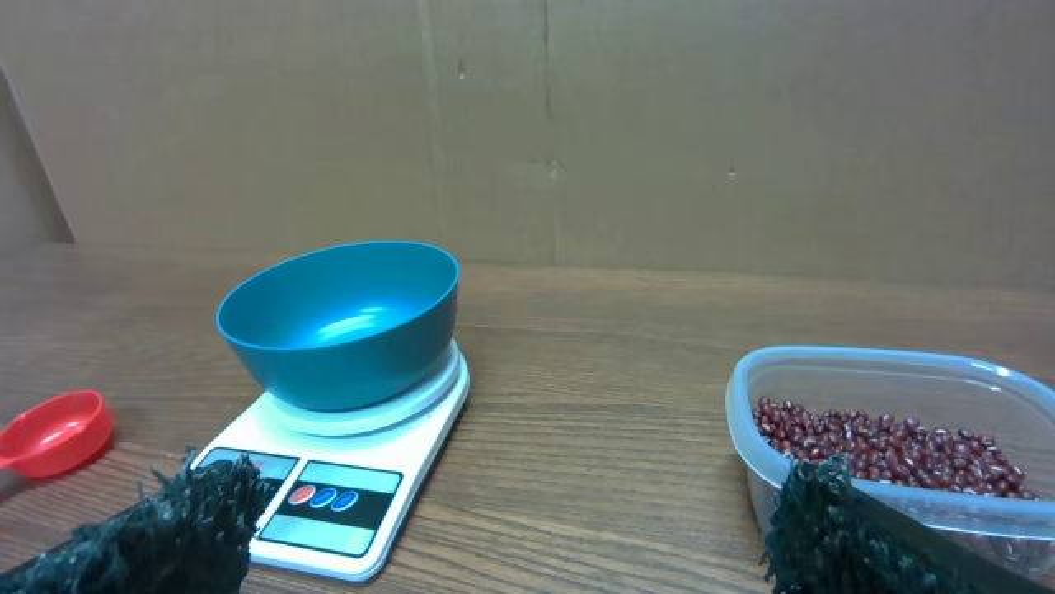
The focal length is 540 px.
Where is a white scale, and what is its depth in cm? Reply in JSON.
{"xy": [350, 459], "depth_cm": 33.7}
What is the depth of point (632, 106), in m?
0.55
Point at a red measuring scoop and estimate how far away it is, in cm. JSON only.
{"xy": [53, 438], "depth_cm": 38.8}
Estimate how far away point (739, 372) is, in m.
0.30
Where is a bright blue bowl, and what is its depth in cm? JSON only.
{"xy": [335, 322], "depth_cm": 45.0}
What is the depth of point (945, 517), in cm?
21.6
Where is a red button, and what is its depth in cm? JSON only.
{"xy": [305, 492], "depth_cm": 31.8}
